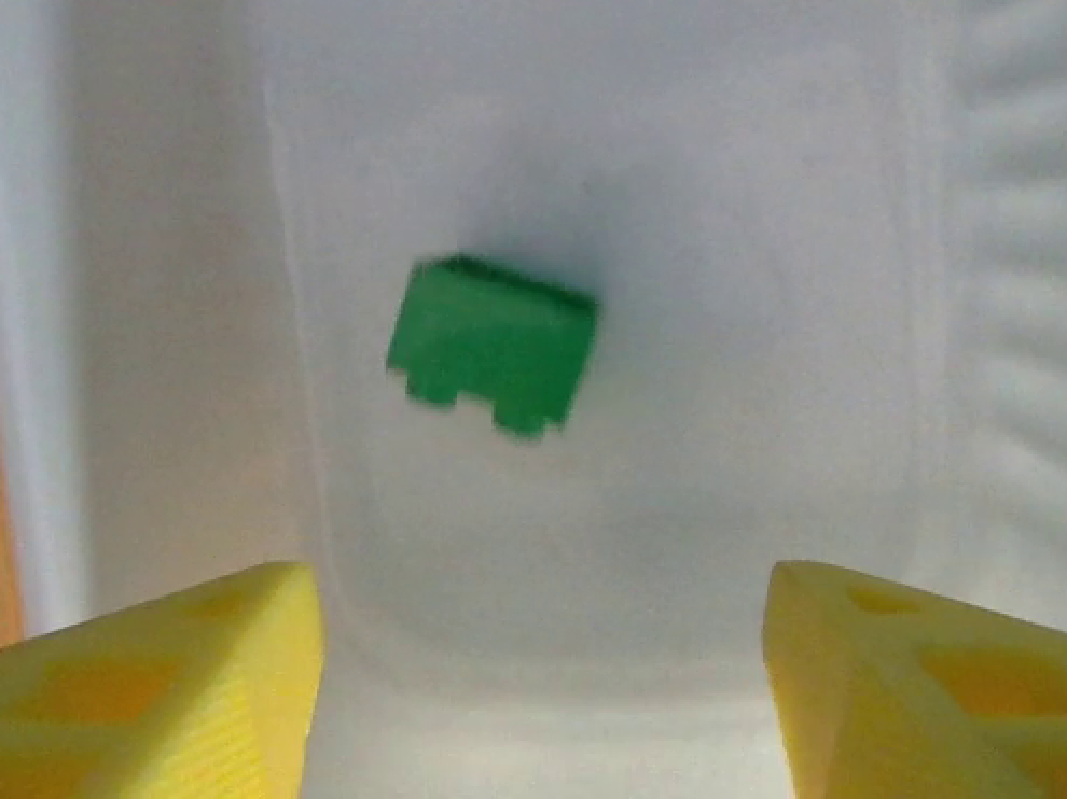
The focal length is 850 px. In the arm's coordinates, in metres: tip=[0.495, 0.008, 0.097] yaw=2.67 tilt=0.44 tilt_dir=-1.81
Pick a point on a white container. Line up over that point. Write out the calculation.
White container: at (820, 65)
Going straight down, the gripper lands at: (580, 450)
Error right in the image ≈ 0.045 m
Error up in the image ≈ 0.075 m
Image right, in the arm's axes = (cos(yaw), sin(yaw)) = (cos(2.67), sin(2.67)) = (-0.891, 0.454)
Image up, in the arm's axes = (-sin(yaw), cos(yaw)) = (-0.454, -0.891)
Move = error right · image right + error up · image up = 0.045 · (-0.891, 0.454) + 0.075 · (-0.454, -0.891) = (-0.074, -0.046) m
New position = tip + move = (0.495, 0.008) + (-0.074, -0.046) = (0.421, -0.038) m
Distance to move = √((-0.074)² + (-0.046)²) = 0.087 m
Lined up before moving (within 0.02 m)? 0.087 ≥ 0.02, so no
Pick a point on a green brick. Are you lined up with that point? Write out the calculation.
Green brick: at (494, 334)
Going straight down, the gripper lands at: (580, 450)
Error right in the image ≈ -0.013 m
Error up in the image ≈ 0.026 m
Image right, in the arm's axes = (cos(yaw), sin(yaw)) = (cos(2.67), sin(2.67)) = (-0.891, 0.454)
Image up, in the arm's axes = (-sin(yaw), cos(yaw)) = (-0.454, -0.891)
Move = error right · image right + error up · image up = -0.013 · (-0.891, 0.454) + 0.026 · (-0.454, -0.891) = (0.000, -0.029) m
New position = tip + move = (0.495, 0.008) + (0.000, -0.029) = (0.495, -0.021) m
Distance to move = √(0.000² + (-0.029)²) = 0.029 m
Lined up (within 0.02 m)? 0.029 ≥ 0.02, so no
